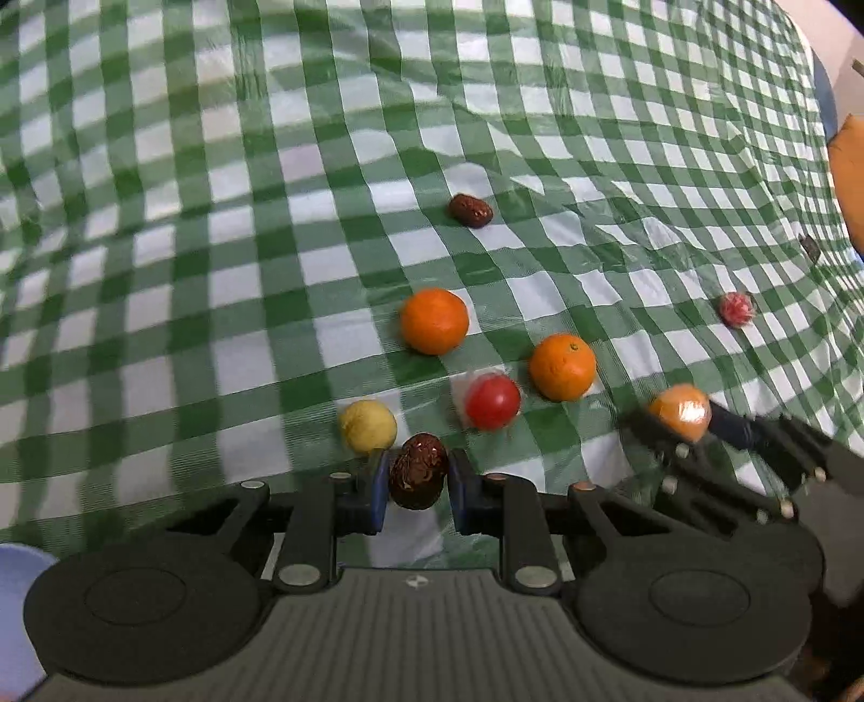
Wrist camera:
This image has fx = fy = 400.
Input: 1.4 centimetres: is the tomato wider than that? Yes or no?
Output: yes
Input: I'd like the distance from the camera to the date. Answer in a sentence.
Output: I'd estimate 13.1 centimetres.
Input: I'd like the distance from the camera to the tomato. Answer in a sentence.
Output: That's 18.5 centimetres.
